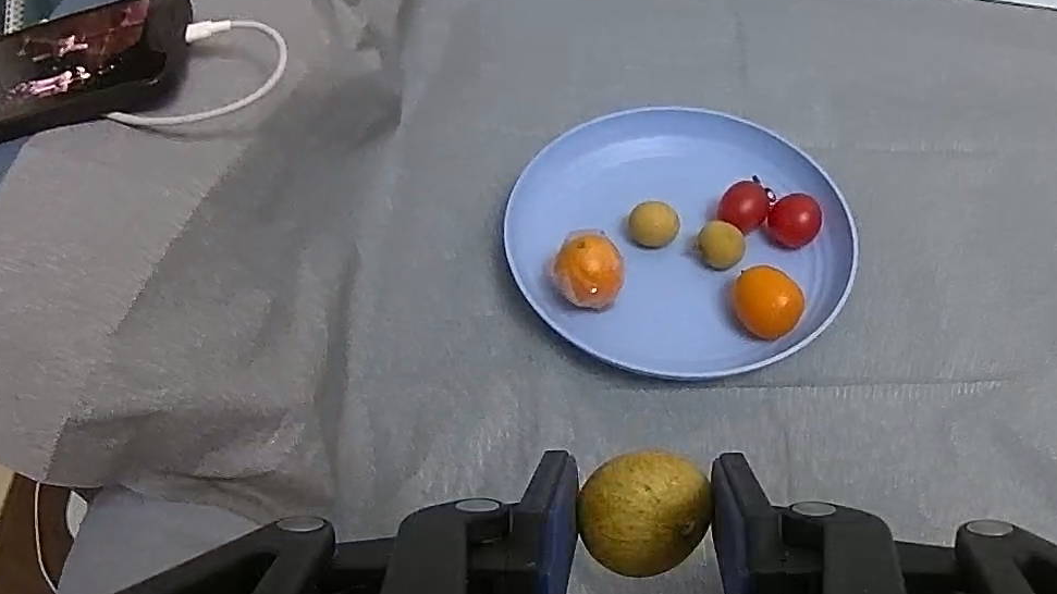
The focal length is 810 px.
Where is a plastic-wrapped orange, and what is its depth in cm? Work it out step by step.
Pixel: (590, 262)
Edges: (558, 250), (620, 291)
Apparent span = sqrt((620 - 558)^2 + (291 - 250)^2) = 74 px
True span: about 3.8 cm
Distance = focal length * true span / apparent span = 810 * 3.8 / 74 = 41.6 cm
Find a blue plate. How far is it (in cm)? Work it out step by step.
Pixel: (668, 326)
Edges: (504, 244), (856, 244)
Apparent span = 856 - 504 = 352 px
True span: about 19.4 cm
Distance = focal length * true span / apparent span = 810 * 19.4 / 352 = 44.6 cm
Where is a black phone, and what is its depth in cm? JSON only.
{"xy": [82, 66], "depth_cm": 29.5}
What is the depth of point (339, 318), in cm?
40.3
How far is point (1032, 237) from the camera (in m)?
0.478
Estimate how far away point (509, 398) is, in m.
0.395
